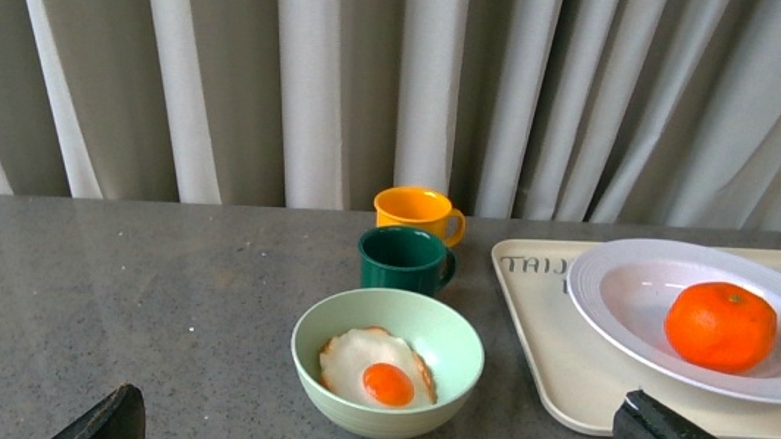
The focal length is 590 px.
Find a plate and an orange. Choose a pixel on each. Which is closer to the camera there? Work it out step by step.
Plate: at (624, 282), depth ~ 55.5 cm
Orange: at (720, 325), depth ~ 43.0 cm
Depths: 43.0 < 55.5
Closer: orange
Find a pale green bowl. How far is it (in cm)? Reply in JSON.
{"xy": [445, 339], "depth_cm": 43.7}
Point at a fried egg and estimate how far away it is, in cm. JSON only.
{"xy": [370, 366], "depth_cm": 42.2}
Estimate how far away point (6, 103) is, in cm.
67.1
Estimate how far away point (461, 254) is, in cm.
61.9
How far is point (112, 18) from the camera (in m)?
0.62
